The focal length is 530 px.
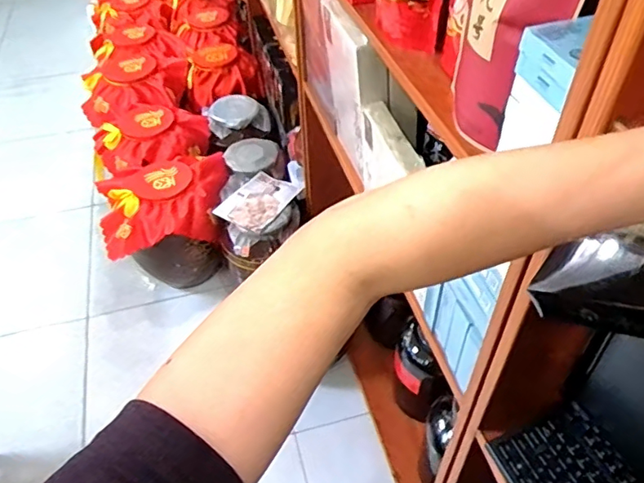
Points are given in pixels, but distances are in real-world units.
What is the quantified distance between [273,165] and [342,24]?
2.654 feet

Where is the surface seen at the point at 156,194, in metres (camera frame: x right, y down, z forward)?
(-0.488, -0.138, 1.557)

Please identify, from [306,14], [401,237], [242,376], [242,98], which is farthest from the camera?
[242,98]

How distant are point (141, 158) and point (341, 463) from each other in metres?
1.06

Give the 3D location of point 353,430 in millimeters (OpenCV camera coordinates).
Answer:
(81, 495, 1385)

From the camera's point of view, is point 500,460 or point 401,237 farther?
point 500,460

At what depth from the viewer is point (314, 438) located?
136.7 centimetres

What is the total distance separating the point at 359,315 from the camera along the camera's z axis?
0.30 meters

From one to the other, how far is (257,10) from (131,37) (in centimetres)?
50.4

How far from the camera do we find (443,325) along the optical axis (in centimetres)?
79.5

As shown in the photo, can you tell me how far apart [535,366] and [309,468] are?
2.739 feet

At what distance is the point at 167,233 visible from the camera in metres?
1.50

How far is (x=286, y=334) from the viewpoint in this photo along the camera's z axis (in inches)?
10.37

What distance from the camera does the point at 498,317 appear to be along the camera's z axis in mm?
594

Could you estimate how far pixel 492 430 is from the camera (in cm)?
71.5

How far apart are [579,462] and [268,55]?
1.54 metres

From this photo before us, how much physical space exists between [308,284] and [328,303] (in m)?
0.01

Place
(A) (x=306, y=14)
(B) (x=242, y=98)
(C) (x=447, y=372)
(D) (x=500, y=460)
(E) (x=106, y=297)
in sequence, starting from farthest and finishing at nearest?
(B) (x=242, y=98) > (E) (x=106, y=297) > (A) (x=306, y=14) > (C) (x=447, y=372) > (D) (x=500, y=460)

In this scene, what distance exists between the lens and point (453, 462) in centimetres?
84.6

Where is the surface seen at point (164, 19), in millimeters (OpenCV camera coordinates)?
(-647, -914, 2171)

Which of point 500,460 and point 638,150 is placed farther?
point 500,460

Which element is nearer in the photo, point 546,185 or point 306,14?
point 546,185

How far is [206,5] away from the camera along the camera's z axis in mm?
2253
